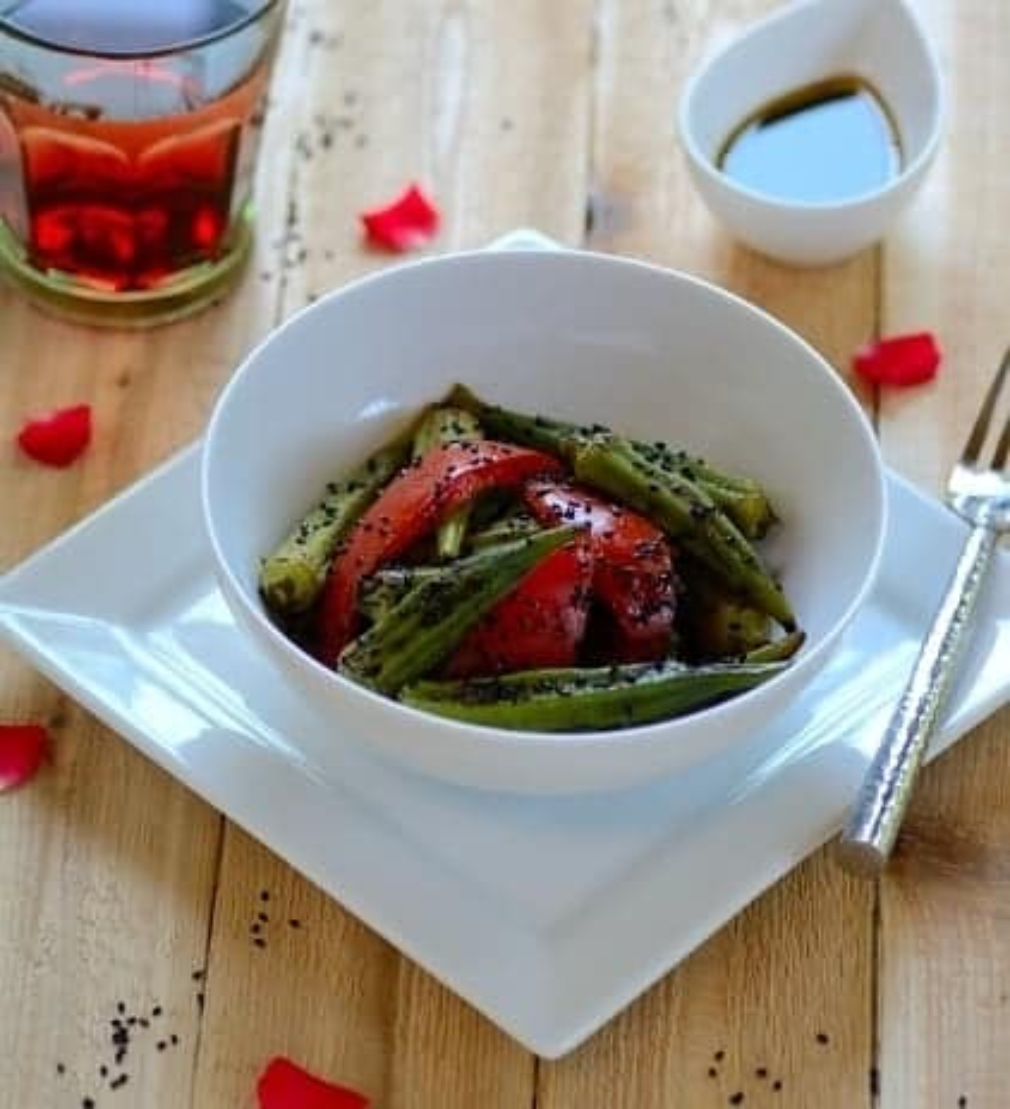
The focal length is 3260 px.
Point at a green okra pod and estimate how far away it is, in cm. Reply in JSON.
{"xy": [587, 695], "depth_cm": 70.9}
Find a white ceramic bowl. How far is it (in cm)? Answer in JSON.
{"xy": [558, 372], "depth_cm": 80.1}
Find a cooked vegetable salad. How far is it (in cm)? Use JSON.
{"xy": [537, 573], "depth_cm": 71.9}
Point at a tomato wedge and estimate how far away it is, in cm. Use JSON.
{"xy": [415, 520], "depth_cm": 74.4}
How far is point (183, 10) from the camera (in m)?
0.85
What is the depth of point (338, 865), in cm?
71.6
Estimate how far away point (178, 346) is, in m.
0.87
